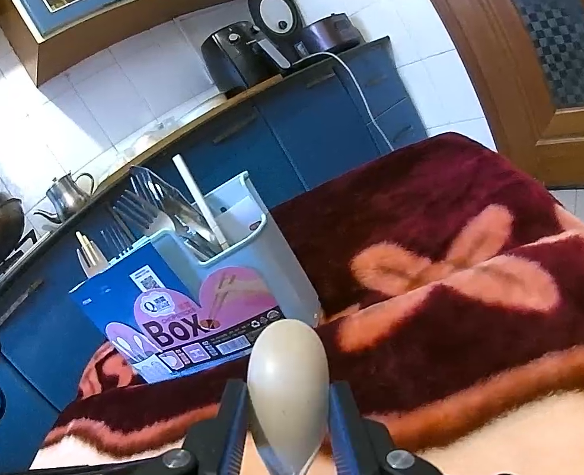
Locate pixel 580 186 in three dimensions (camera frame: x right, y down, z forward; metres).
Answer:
(1.132, -0.258, 1.101)

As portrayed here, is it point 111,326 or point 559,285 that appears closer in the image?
point 559,285

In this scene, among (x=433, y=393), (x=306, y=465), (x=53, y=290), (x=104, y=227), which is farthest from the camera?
(x=104, y=227)

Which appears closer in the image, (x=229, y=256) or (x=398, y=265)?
(x=229, y=256)

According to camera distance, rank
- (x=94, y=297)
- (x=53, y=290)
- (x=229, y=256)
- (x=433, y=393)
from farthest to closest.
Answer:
(x=53, y=290)
(x=94, y=297)
(x=229, y=256)
(x=433, y=393)

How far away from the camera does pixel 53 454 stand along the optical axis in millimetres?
282

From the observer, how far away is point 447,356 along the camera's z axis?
16.7cm

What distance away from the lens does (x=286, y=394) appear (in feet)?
0.35

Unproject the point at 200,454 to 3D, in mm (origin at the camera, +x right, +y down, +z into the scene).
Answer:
(-23, 53, 76)

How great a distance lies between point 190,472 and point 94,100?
139.5 centimetres

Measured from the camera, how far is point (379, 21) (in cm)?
129.6

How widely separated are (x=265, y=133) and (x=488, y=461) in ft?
3.10

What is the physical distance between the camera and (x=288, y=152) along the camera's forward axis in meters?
1.01

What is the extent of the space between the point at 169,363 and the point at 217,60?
1189 millimetres

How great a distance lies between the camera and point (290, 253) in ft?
0.95

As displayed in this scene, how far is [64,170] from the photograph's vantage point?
1066mm

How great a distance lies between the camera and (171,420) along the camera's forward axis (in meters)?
0.24

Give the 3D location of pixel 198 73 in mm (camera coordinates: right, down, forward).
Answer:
(-383, -704, 1390)

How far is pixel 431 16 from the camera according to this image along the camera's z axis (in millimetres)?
1145

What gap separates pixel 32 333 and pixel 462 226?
753 mm

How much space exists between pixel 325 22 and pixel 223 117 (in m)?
0.70

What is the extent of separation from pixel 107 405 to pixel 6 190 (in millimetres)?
1044

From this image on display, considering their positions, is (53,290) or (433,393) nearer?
(433,393)
